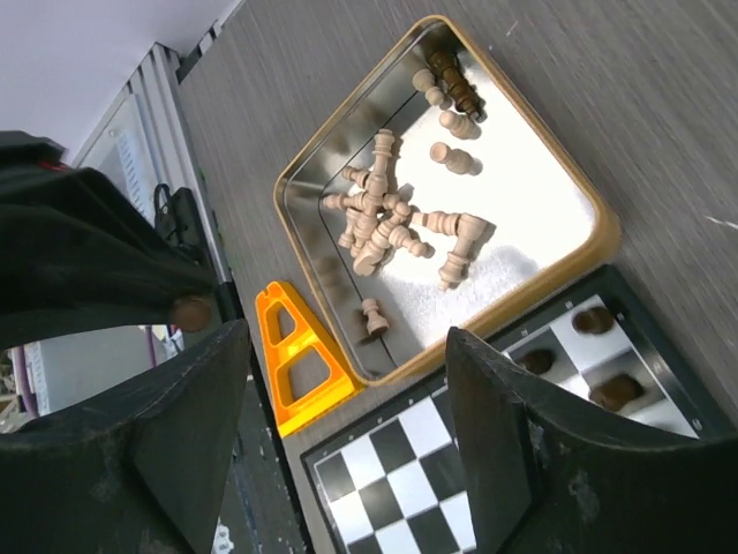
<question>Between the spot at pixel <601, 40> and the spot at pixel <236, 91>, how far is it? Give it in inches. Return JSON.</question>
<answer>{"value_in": 14.0}</answer>
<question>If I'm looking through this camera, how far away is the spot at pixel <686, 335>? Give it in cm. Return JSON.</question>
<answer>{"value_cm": 27.3}</answer>
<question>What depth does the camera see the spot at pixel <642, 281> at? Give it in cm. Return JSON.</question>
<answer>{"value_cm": 28.7}</answer>
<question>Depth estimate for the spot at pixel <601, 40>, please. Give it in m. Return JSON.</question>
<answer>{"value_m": 0.307}</answer>
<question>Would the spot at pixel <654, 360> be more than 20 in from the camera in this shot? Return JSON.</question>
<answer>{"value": false}</answer>
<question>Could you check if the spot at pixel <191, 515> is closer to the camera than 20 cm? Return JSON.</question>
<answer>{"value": true}</answer>
